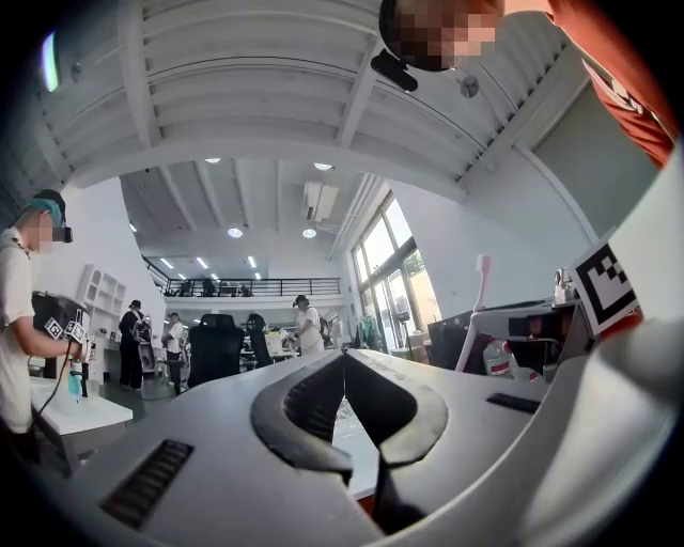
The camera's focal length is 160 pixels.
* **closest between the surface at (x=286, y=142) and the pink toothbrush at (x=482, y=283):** the pink toothbrush at (x=482, y=283)
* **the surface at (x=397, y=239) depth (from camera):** 4.4 meters
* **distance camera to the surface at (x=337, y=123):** 1.3 meters
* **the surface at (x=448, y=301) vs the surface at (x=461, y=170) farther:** the surface at (x=448, y=301)
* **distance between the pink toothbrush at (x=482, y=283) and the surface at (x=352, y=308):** 6.5 meters
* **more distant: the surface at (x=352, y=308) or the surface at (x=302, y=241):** the surface at (x=302, y=241)
